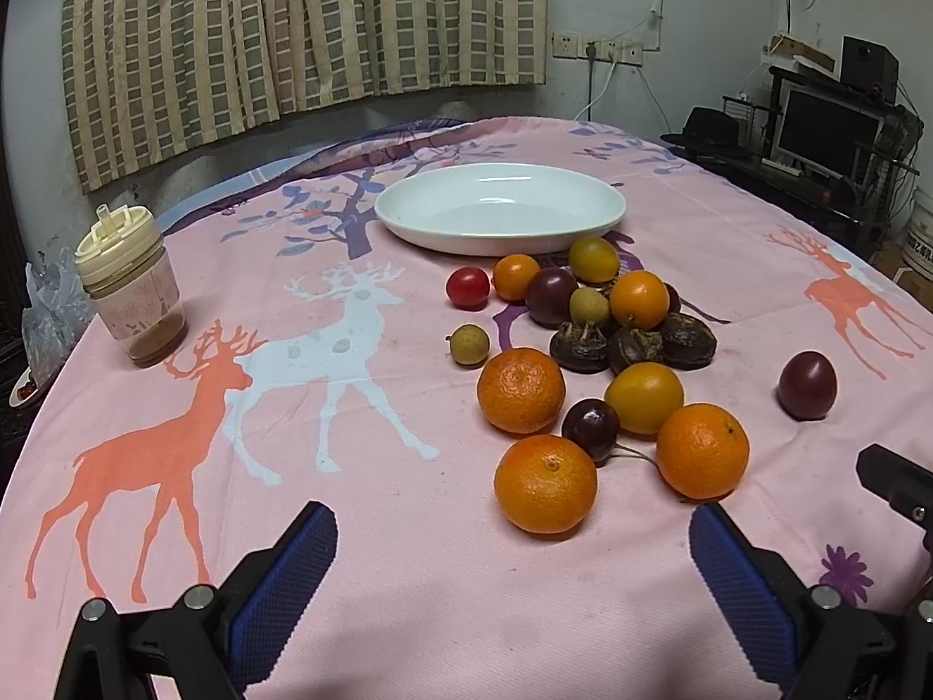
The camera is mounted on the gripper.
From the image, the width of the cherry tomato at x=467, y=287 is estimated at 3.2 cm.
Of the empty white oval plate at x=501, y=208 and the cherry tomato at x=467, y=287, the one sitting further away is the empty white oval plate.
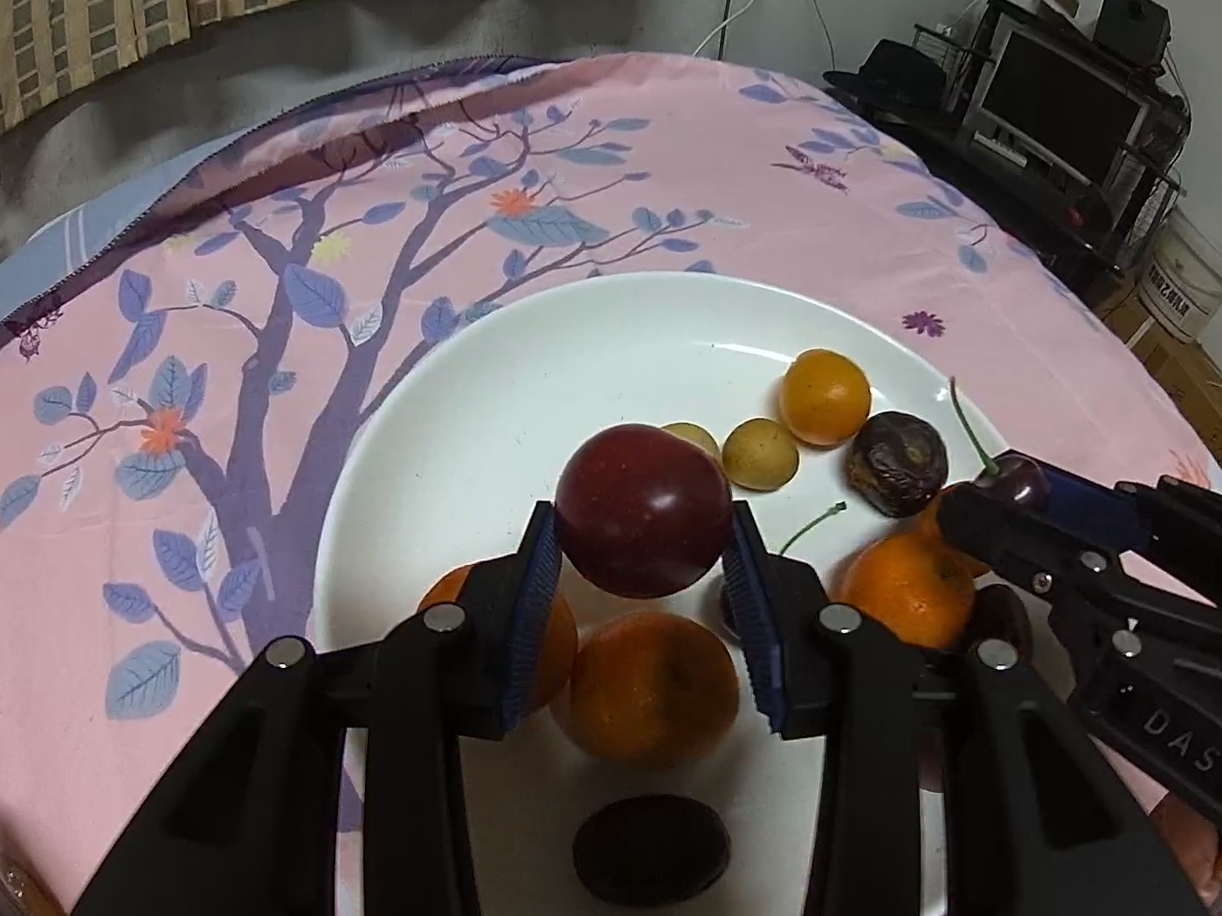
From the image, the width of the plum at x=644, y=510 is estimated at 3.7 cm.
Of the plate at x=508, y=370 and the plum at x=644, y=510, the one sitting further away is the plate.
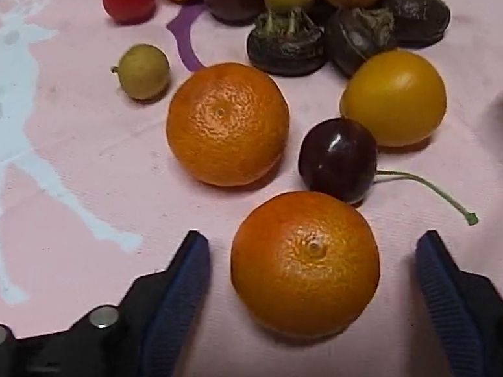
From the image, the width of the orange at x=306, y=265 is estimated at 4.0 cm.
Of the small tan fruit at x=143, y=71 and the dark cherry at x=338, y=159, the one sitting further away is the small tan fruit.
